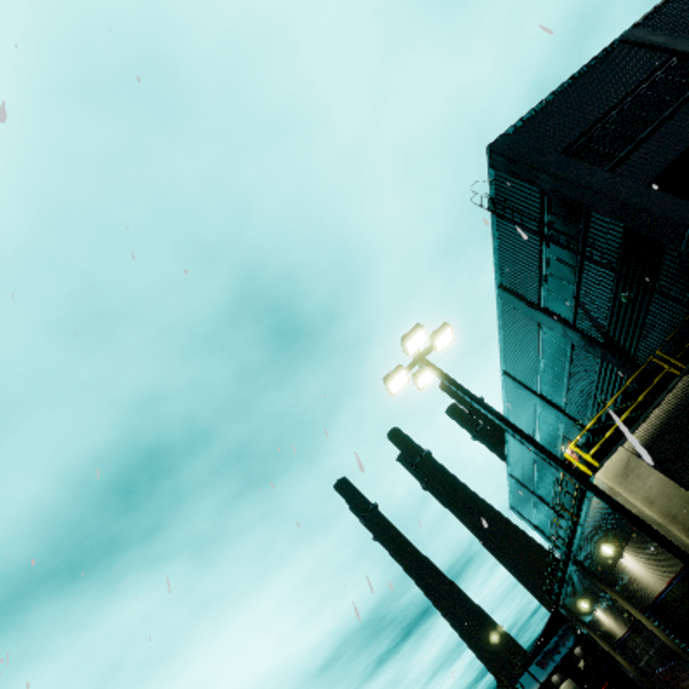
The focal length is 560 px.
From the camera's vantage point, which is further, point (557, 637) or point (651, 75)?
point (557, 637)

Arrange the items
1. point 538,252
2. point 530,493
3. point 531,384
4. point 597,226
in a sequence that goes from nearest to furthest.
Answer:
point 597,226, point 538,252, point 531,384, point 530,493

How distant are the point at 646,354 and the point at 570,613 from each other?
40.6 feet

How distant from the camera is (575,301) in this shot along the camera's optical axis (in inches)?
910

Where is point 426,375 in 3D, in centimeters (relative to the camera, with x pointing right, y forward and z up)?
(243, 1574, -85)

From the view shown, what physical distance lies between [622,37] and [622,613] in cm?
2193

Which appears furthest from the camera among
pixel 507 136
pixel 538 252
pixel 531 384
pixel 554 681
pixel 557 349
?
pixel 554 681

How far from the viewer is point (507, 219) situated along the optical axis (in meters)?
22.2

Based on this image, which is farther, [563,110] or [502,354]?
[502,354]

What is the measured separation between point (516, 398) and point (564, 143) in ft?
60.3

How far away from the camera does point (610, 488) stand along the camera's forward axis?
12.9 m

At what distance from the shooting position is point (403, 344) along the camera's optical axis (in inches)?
560

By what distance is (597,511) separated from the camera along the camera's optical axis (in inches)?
588

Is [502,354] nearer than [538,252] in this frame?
No

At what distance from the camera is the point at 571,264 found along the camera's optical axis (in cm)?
2189

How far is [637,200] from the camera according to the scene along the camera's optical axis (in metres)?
17.2

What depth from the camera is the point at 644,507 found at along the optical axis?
12.3 metres

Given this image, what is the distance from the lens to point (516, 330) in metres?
28.7

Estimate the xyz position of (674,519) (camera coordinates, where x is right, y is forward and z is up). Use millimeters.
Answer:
(7206, 11973, -3761)

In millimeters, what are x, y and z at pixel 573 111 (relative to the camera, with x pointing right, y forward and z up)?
(8803, 20663, 8826)

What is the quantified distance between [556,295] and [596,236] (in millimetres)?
4798

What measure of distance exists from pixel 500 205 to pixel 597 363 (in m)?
8.62

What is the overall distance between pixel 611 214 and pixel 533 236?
4431 mm
